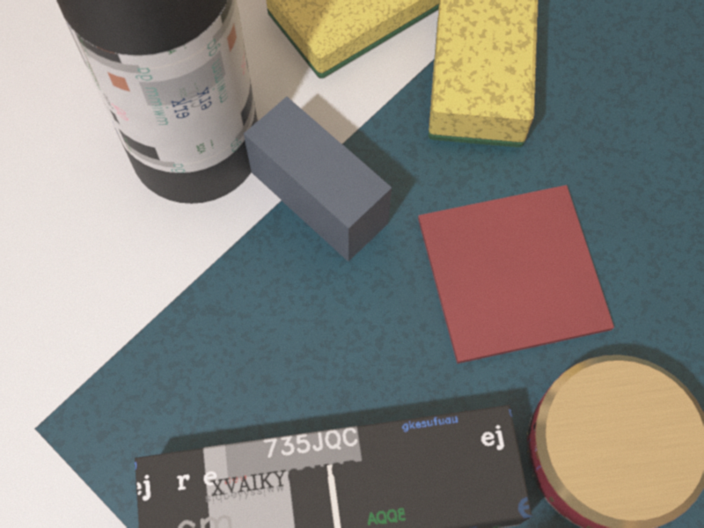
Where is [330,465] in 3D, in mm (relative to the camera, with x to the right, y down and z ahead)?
(-10, 95, 457)

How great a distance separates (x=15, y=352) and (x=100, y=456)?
0.075 m

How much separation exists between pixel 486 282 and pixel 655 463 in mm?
128

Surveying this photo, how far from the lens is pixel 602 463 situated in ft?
1.516

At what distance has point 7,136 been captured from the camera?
56.3cm

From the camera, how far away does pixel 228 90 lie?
0.465 m

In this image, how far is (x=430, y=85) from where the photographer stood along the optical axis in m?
0.576

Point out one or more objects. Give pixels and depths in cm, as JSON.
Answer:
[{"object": "tile", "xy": [513, 274], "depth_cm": 52.9}, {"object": "can", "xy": [618, 444], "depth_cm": 46.5}, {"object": "sponge", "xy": [484, 71], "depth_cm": 53.9}, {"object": "box", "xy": [346, 478], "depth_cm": 45.4}]

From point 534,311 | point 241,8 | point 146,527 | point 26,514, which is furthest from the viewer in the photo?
point 241,8

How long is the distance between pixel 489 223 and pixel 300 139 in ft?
0.380

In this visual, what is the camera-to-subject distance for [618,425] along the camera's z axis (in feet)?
1.538

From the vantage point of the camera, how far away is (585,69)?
58.0 cm

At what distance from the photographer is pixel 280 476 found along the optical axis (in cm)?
45.5

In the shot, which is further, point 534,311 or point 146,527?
point 534,311

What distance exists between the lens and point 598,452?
18.27 inches

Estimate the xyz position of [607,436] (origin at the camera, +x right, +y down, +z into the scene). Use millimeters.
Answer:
(123, 83, 467)

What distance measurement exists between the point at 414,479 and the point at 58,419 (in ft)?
0.622

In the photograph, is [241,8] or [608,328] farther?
[241,8]
